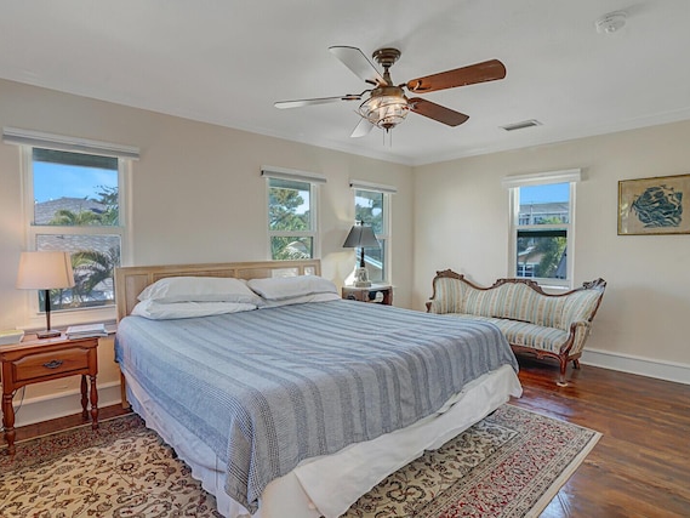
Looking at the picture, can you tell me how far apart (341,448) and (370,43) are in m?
2.21

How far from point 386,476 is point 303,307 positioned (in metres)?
1.77

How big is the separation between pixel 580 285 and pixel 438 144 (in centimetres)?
228

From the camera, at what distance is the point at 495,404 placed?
271 cm

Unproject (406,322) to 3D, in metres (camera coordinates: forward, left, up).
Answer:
(2.80, -0.45, -0.45)

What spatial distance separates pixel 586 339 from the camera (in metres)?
3.77

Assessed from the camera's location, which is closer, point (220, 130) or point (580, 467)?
point (580, 467)

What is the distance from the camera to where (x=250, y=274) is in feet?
12.9

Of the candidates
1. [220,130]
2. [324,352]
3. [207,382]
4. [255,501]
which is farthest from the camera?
[220,130]

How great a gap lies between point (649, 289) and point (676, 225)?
649 millimetres

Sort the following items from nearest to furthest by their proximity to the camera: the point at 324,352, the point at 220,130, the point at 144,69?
the point at 324,352, the point at 144,69, the point at 220,130

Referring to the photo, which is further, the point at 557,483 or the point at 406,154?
the point at 406,154

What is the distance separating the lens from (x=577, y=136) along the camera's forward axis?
418cm

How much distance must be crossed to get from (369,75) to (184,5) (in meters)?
1.17

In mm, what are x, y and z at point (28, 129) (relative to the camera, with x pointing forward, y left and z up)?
(2787, 2269, 930)

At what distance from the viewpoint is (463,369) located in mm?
2402

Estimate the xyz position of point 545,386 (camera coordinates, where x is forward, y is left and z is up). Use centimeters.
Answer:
(354, -182, -116)

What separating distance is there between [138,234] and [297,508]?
2.61 m

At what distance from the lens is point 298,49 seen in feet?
7.91

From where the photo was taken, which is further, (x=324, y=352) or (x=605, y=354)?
(x=605, y=354)

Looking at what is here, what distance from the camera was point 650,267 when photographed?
381cm

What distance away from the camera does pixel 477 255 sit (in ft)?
16.7

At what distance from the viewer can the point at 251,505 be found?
142 centimetres
